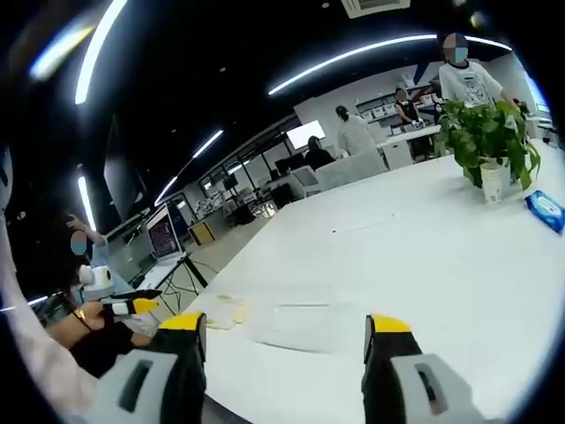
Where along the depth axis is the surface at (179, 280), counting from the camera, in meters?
2.946 m

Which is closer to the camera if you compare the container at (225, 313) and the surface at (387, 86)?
the container at (225, 313)

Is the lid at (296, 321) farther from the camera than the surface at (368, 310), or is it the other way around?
the lid at (296, 321)

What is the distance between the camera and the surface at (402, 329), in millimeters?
72 mm

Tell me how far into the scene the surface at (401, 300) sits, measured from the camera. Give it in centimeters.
25.9 cm

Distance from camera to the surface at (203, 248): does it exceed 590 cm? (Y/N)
N

